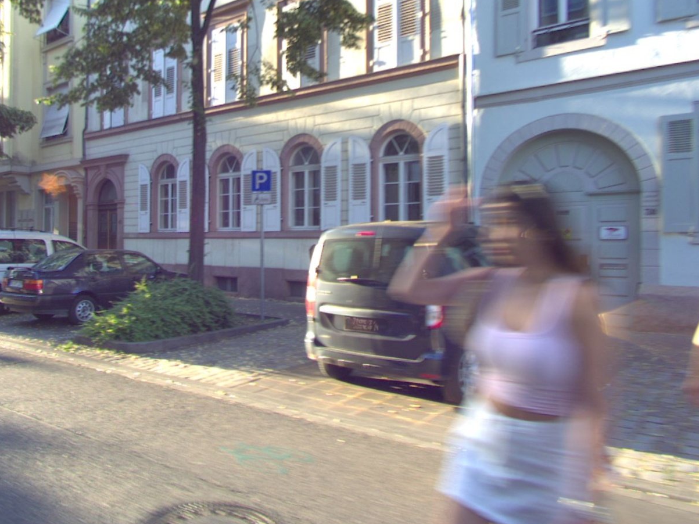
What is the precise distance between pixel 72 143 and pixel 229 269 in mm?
9377

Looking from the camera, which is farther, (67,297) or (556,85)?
(556,85)

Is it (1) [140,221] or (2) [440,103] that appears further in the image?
(1) [140,221]

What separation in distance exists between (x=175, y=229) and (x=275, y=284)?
14.4 ft

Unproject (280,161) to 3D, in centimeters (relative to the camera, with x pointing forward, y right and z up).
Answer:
(1485, -178, 254)

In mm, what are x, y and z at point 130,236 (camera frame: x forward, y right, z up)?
(18167, -7169, 810)

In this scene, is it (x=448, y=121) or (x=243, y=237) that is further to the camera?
(x=243, y=237)

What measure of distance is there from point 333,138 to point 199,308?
20.6ft

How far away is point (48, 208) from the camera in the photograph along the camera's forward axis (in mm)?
21353

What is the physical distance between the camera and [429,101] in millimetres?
12683

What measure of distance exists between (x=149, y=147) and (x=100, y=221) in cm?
387

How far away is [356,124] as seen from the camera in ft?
44.6

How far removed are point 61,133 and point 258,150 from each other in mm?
9737

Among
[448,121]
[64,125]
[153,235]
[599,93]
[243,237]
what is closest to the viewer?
[599,93]

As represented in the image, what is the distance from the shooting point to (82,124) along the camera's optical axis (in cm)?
1969

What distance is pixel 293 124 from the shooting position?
1458cm

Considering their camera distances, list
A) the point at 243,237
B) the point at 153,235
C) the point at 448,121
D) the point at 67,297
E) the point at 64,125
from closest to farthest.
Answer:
1. the point at 67,297
2. the point at 448,121
3. the point at 243,237
4. the point at 153,235
5. the point at 64,125

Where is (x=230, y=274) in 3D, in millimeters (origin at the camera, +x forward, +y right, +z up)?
(15749, -3292, -349)

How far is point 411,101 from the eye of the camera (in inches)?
508

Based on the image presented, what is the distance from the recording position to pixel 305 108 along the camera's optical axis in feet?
47.1

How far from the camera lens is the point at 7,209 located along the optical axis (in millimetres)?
22924

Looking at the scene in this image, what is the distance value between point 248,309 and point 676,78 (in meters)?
9.13

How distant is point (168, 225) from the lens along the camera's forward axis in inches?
718
